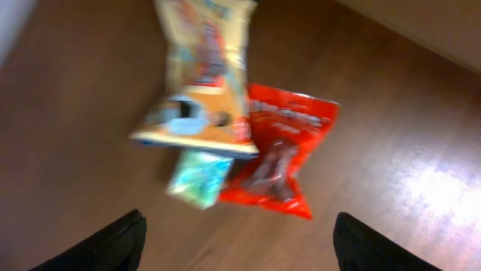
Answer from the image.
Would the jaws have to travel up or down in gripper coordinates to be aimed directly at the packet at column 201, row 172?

For pointing at the packet at column 201, row 172, the required vertical shift in the tool frame is down.

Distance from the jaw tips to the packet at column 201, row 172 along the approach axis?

For the fingertips to be even with the packet at column 201, row 172, the arm must advance 6.8 in.

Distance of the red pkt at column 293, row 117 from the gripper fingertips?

Measured at the fingertips, my distance to the red pkt at column 293, row 117 is 9.4 in.

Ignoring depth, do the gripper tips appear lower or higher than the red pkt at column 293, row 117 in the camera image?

In the camera image, the gripper tips appear lower than the red pkt at column 293, row 117.

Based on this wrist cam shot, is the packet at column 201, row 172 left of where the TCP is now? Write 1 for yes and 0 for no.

1

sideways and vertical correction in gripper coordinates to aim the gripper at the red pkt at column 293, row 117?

The in-plane displacement from the gripper axis to the red pkt at column 293, row 117 amounts to 2.7 in to the right and 1.6 in down.

